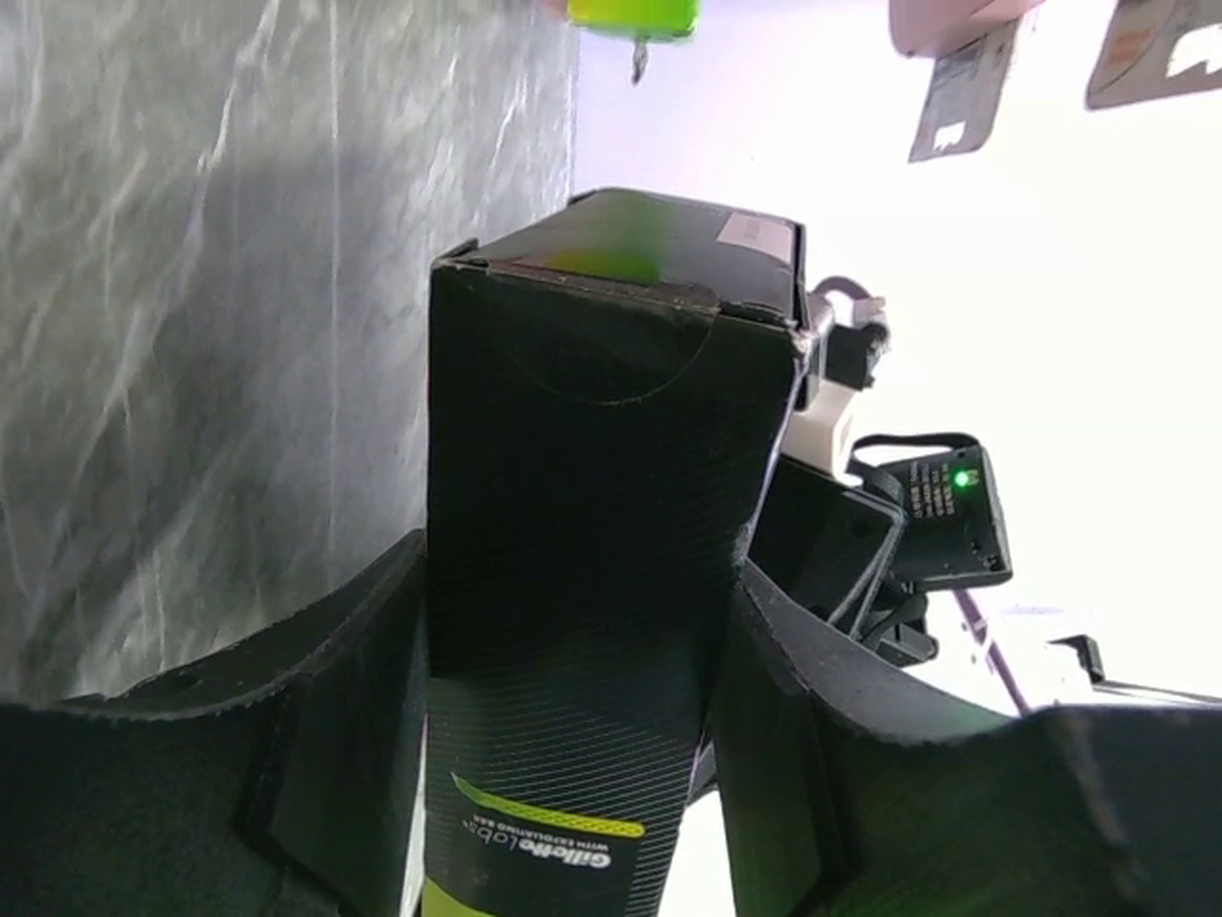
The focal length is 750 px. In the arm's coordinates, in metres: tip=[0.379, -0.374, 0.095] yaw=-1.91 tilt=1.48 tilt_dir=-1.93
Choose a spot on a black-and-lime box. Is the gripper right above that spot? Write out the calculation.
Black-and-lime box: pixel (621, 344)
Going straight down, the gripper lands at: (207, 517)
Offset right in the image ≈ -0.005 m, after correcting for the viewing angle (in raw pixels, the point is right of the landing spot)
Offset up in the image ≈ 0.061 m
Image right, in the arm's axes = (cos(yaw), sin(yaw)) = (cos(-1.91), sin(-1.91)) = (-0.333, -0.943)
Image up, in the arm's axes = (-sin(yaw), cos(yaw)) = (0.943, -0.333)
Move = offset right * image right + offset up * image up = -0.005 * (-0.333, -0.943) + 0.061 * (0.943, -0.333) = (0.059, -0.016) m
New position = tip + move = (0.379, -0.374) + (0.059, -0.016) = (0.438, -0.390) m
Distance to move = sqrt(0.059^2 + (-0.016)^2) = 0.061 m
Lined up (within 0.02 m)? 0.061 >= 0.02, so no
